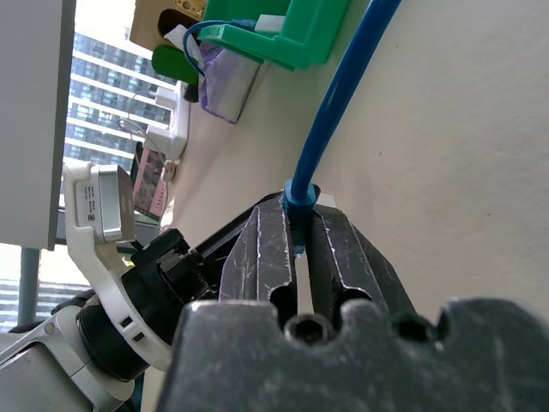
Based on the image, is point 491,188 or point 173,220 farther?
point 173,220

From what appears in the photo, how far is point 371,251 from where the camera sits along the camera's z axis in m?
0.07

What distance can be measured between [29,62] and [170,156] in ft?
1.17

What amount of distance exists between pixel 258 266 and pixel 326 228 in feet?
0.07

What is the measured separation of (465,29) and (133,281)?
0.19 meters

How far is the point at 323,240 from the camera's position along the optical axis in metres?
0.08

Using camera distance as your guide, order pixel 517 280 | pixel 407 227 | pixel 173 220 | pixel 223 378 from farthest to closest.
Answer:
pixel 173 220 → pixel 407 227 → pixel 517 280 → pixel 223 378

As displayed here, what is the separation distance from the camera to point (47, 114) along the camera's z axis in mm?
749

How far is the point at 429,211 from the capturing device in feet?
0.47

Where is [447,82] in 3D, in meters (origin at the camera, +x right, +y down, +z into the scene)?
(0.081, -0.055, 0.149)

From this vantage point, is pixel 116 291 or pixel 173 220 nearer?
pixel 116 291

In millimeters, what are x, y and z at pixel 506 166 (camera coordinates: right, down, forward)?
(87, -14, 120)

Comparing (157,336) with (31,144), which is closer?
(157,336)

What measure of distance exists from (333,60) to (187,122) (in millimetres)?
440

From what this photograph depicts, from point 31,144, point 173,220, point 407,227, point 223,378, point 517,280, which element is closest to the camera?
point 223,378

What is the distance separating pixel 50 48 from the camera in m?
0.66

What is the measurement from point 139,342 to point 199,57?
0.30 metres

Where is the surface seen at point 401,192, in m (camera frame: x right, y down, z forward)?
(0.064, -0.006, 0.160)

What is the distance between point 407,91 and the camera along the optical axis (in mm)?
169

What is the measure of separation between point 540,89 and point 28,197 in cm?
100.7

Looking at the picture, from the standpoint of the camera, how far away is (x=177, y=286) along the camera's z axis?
17.1cm

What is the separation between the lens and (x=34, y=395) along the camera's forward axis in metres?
0.15

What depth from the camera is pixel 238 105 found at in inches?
14.93
